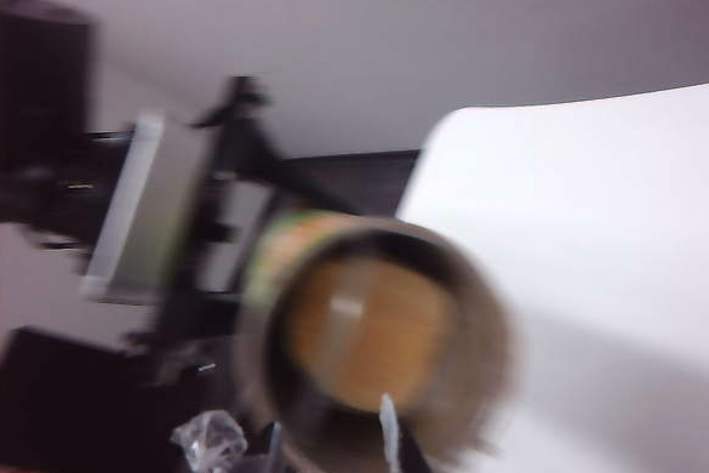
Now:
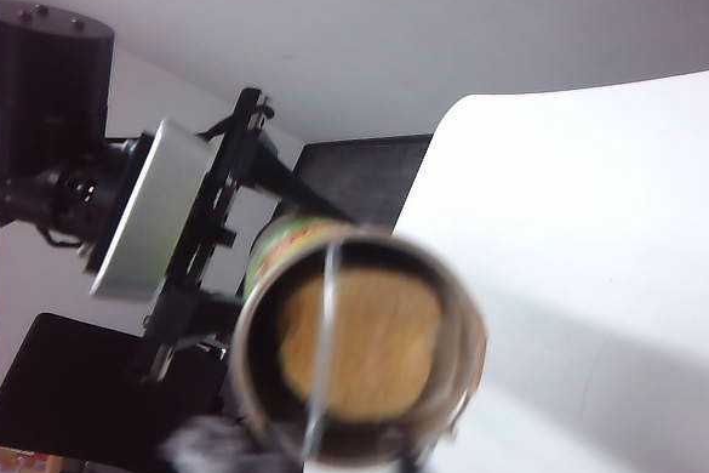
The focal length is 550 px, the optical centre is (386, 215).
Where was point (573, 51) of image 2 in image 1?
[560, 67]
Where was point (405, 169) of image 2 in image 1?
[391, 183]
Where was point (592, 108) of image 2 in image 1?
[589, 117]
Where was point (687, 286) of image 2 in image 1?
[692, 290]
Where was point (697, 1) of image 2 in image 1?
[682, 19]
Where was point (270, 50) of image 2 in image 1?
[258, 63]
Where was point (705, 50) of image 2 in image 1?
[690, 67]
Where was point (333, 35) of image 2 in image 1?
[322, 49]
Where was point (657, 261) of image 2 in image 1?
[660, 266]
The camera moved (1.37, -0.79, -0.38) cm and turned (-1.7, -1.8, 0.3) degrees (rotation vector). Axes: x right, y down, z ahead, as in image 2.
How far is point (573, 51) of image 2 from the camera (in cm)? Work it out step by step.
Match in image 1: (560, 67)
Lens distortion: small
Without the rotation = (560, 67) rotated by (1.7, 1.8, -0.3) degrees = (580, 47)
Disparity in x = 580 - 573 = 7 px, too small to triangulate
Depth by eye ≈ 107.1 cm
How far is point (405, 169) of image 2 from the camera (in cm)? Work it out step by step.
Match in image 1: (391, 183)
Lens distortion: small
Without the rotation = (391, 183) rotated by (1.7, 1.8, -0.3) degrees = (408, 166)
Disparity in x = 408 - 405 = 3 px, too small to triangulate
Depth by eye ≈ 198.5 cm
